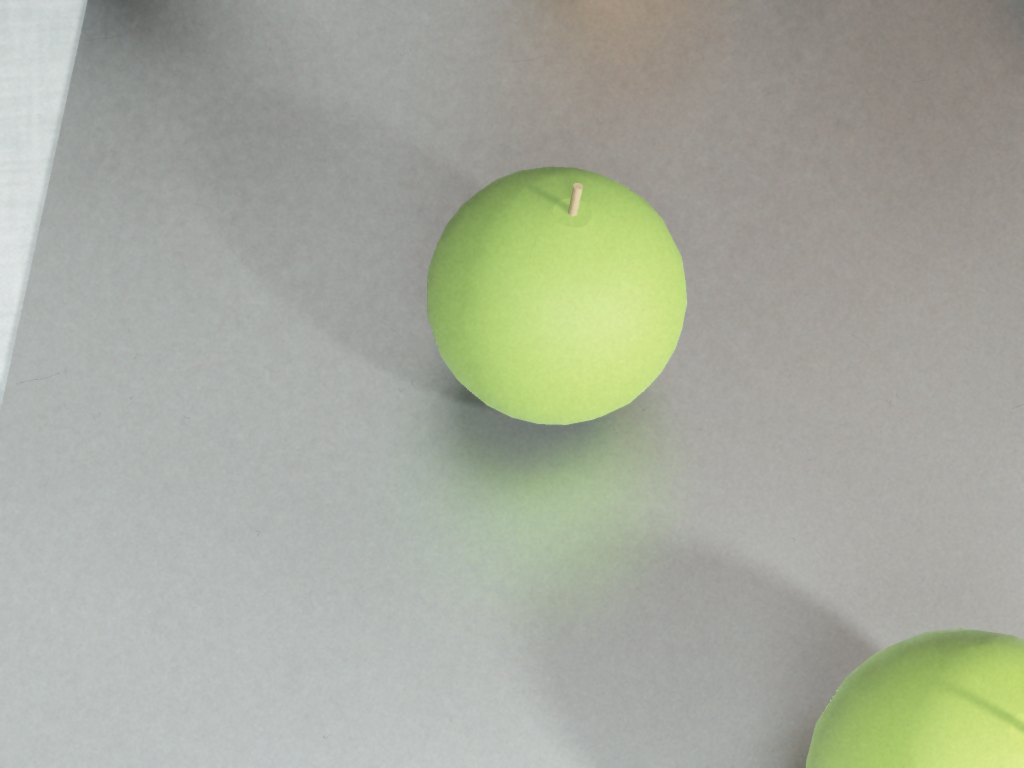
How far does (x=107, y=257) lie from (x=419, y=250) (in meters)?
0.099

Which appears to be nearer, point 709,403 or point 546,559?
point 546,559

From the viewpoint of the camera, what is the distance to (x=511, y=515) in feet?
1.296

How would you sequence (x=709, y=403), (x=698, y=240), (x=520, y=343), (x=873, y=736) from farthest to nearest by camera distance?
(x=698, y=240), (x=709, y=403), (x=520, y=343), (x=873, y=736)

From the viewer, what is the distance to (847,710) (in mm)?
315

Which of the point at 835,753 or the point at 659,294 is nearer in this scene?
the point at 835,753

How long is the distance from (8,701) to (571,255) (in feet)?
0.601

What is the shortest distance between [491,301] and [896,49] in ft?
0.843

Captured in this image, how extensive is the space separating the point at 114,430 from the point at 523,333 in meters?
0.125

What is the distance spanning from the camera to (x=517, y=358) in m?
0.370

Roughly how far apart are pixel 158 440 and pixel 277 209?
0.097 metres

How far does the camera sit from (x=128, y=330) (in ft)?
1.378

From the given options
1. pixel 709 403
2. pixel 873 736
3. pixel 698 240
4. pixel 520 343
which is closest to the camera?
pixel 873 736

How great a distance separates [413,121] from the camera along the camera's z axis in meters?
0.488

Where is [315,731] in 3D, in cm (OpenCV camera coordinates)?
(-5.0, 8.8, 35.1)

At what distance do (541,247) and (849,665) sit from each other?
142mm

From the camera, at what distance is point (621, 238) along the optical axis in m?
0.372

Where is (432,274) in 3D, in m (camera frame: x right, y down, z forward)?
(-0.022, -0.031, 0.389)

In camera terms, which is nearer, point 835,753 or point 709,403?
point 835,753

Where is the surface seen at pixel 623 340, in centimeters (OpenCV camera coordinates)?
(3.0, -1.2, 37.0)

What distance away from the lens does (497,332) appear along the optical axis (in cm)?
36.9

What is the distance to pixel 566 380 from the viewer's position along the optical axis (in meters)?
0.373

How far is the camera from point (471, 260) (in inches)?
14.69
